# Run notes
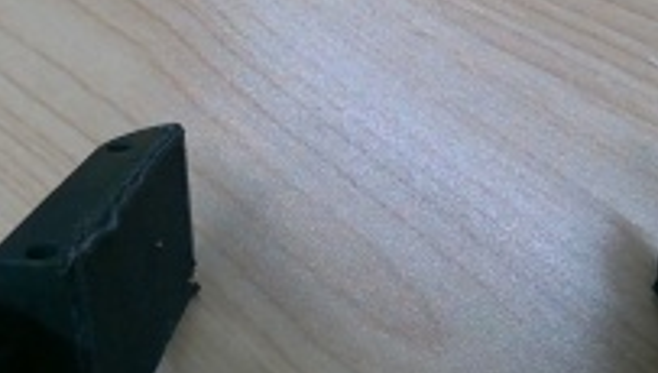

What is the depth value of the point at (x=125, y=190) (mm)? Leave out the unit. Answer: 75
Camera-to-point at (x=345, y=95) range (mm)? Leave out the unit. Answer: 118
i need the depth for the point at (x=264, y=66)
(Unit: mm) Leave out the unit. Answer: 121
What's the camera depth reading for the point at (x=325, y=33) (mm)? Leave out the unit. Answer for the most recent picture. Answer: 123
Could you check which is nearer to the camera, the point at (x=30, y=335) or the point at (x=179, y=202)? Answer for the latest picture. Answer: point at (x=30, y=335)
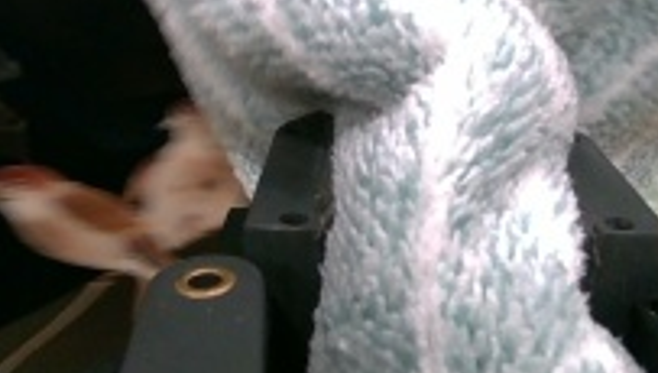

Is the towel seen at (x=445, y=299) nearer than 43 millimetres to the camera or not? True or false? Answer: False.
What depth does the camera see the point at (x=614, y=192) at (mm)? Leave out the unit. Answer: 80
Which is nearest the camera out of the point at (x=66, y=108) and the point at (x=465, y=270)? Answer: point at (x=465, y=270)
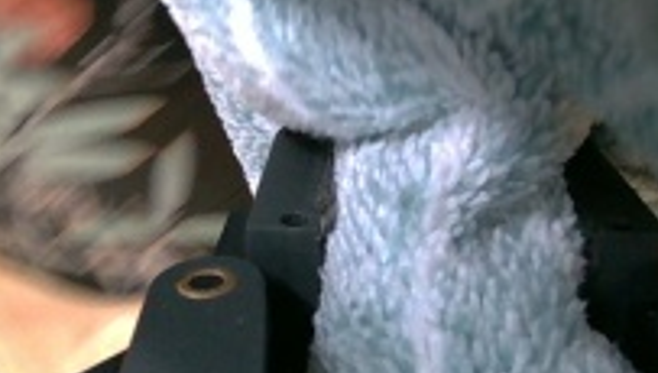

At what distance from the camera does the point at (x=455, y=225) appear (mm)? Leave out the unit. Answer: 69
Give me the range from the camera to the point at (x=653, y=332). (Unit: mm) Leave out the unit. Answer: 71
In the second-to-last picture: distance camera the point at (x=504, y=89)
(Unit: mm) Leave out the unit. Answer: 72
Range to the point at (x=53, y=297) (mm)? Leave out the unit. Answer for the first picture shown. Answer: 64
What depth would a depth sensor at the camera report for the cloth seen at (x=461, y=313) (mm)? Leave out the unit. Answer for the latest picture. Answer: 68
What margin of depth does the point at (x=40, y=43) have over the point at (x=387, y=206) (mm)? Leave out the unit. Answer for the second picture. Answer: 53
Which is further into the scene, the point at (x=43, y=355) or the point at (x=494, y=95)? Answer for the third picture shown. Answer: point at (x=43, y=355)
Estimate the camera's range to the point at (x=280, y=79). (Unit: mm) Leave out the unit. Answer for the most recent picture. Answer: 75
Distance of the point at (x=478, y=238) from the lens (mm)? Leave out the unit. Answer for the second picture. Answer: 71
